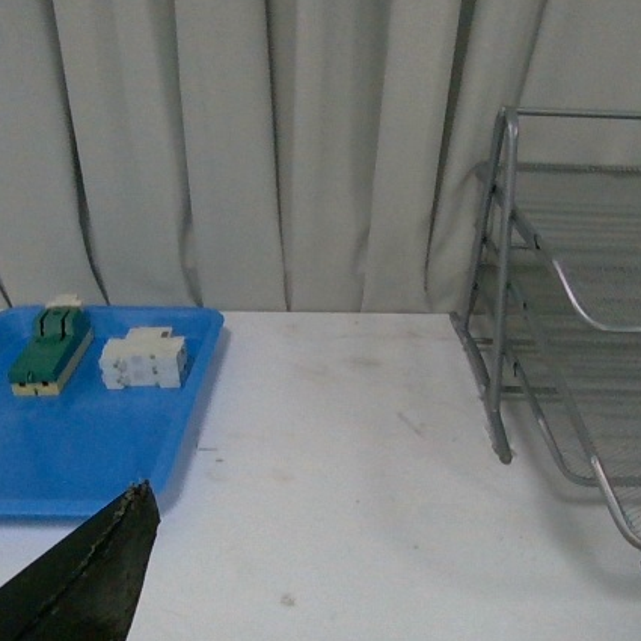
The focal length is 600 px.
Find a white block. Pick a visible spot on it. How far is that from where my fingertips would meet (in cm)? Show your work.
Where the fingertips would meet: at (388, 493), depth ≈ 10.2 cm
White block: at (142, 362), depth ≈ 58.5 cm
Ahead = object depth - fingertip depth = 58.5 - 10.2 = 48.3 cm
Right of the fingertips ≈ -19.7 cm
Down from the fingertips ≈ -2.5 cm
Total distance = √(ahead² + right² + down²) = √(48.3² + (-19.7)² + (-2.5)²) = 52.2 cm
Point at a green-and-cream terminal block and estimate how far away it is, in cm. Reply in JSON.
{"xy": [50, 356], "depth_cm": 59.3}
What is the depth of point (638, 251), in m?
0.688
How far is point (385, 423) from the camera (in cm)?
56.3
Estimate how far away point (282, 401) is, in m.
0.589
